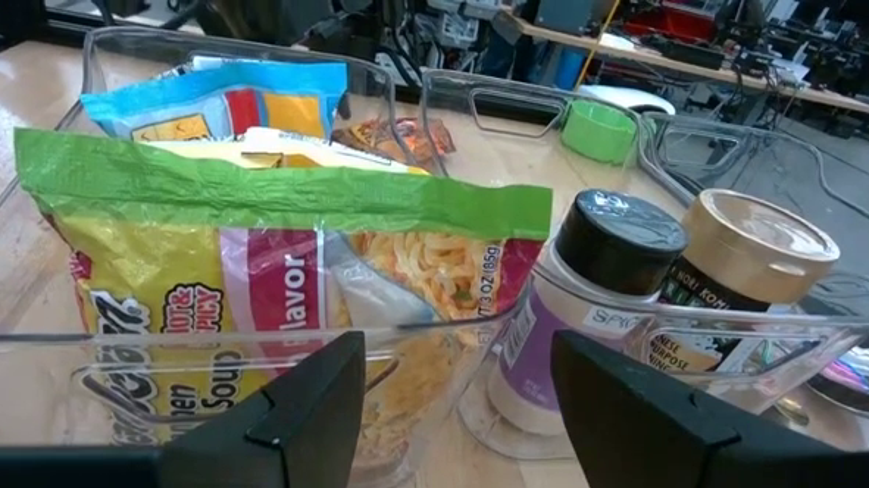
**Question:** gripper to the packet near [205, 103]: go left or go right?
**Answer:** left

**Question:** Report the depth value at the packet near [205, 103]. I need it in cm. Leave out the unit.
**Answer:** 23.2

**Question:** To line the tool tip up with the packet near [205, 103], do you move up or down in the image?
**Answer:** up

